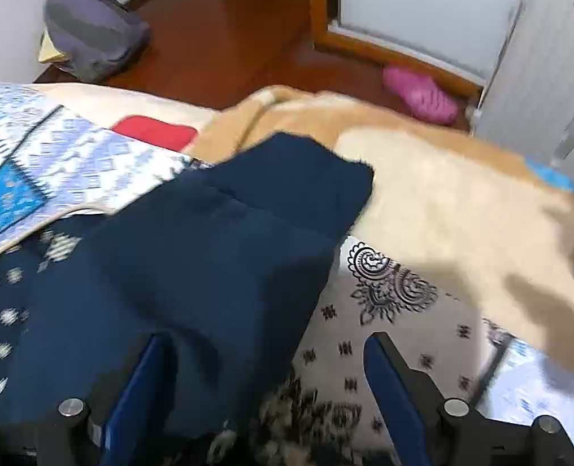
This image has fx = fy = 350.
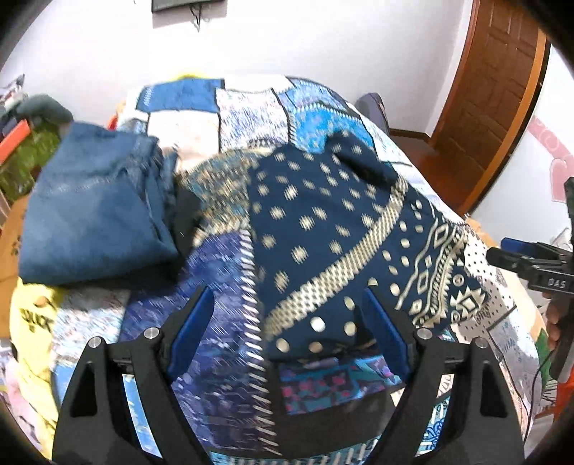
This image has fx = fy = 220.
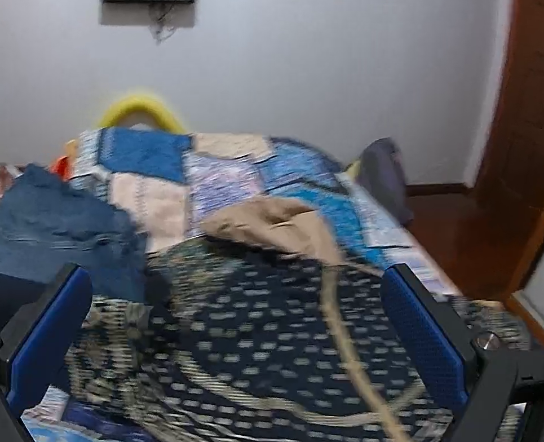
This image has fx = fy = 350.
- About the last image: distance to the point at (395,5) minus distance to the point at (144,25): 22.5 cm.
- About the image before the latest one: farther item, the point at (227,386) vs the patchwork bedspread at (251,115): The patchwork bedspread at (251,115).
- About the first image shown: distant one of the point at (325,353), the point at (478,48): The point at (478,48).
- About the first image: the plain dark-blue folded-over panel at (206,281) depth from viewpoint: 14.3 cm.
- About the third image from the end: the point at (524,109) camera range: 54.0 cm.
